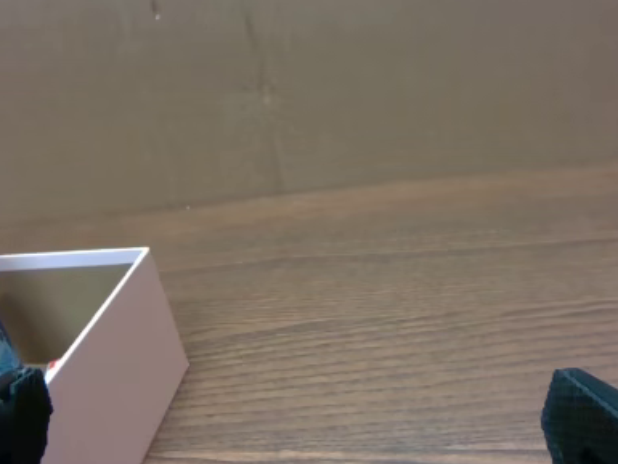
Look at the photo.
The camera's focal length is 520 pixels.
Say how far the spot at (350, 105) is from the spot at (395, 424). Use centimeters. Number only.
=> 36.6
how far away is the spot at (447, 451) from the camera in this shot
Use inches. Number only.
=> 11.8
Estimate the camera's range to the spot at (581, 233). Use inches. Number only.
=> 18.6
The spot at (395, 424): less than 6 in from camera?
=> no
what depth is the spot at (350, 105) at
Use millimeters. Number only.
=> 580
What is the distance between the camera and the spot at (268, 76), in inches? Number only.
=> 22.5
